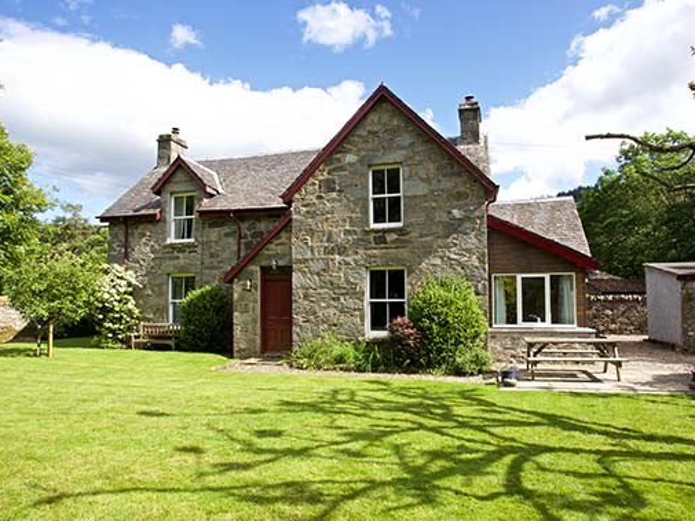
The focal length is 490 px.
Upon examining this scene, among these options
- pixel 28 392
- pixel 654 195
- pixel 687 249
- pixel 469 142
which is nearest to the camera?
pixel 28 392

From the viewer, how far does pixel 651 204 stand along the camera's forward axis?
34596mm

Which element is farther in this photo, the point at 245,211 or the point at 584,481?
the point at 245,211

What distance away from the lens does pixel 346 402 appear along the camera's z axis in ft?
28.0

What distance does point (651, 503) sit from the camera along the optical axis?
14.1 ft

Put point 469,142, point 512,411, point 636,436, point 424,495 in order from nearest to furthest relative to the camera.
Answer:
1. point 424,495
2. point 636,436
3. point 512,411
4. point 469,142

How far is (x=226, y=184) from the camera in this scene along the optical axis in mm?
19886

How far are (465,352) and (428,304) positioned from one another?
1.49 meters

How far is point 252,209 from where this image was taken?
1761 centimetres

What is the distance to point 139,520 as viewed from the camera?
403cm

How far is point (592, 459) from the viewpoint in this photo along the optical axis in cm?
542

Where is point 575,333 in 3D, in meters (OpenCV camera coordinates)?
(5.89, 1.87, 12.60)

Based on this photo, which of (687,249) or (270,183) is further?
(687,249)

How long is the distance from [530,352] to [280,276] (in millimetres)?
7657

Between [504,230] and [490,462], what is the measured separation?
904 centimetres

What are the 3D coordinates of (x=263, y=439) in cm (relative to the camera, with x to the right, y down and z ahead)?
(-106, 225, 618)

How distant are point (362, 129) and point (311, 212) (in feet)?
8.96

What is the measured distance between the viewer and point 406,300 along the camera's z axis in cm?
1324

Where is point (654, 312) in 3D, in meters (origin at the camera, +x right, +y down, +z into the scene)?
(12.47, 2.11, 19.85)

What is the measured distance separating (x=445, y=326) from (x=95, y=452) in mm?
8319

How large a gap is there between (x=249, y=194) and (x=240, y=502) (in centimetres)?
1520

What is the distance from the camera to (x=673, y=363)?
1363 centimetres

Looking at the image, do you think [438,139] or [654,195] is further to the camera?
[654,195]
